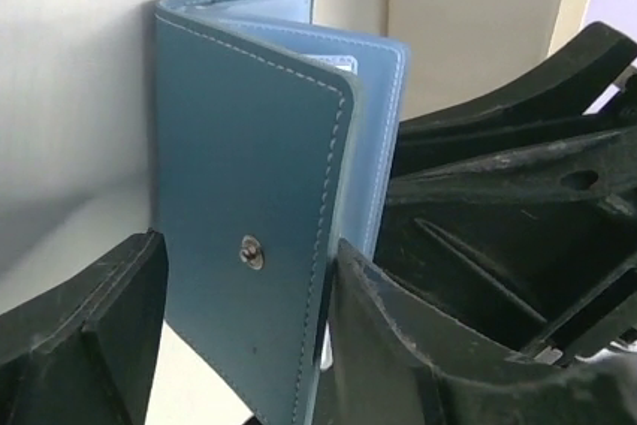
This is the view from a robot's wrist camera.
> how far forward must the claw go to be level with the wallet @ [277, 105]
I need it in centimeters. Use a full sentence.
The gripper's remaining advance to be level with the wallet @ [277, 105] is 1.1cm.
